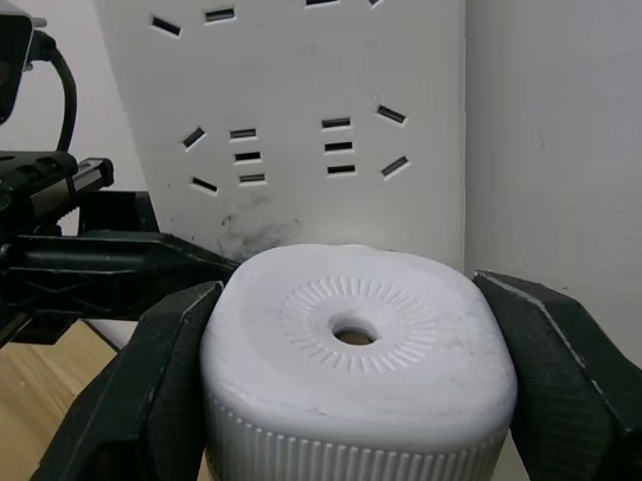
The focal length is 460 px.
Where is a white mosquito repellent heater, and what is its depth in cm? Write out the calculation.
Location: (358, 363)
Endpoints: (204, 386), (517, 386)
Size in pixels = 517 - 204 = 313 px
Real size ≈ 5.1 cm
Distance from the camera = focal length * real size / size in pixels = 460 * 5.1 / 313 = 7.5 cm
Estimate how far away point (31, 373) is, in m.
0.459
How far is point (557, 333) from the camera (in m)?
0.069
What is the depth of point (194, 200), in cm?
11.8
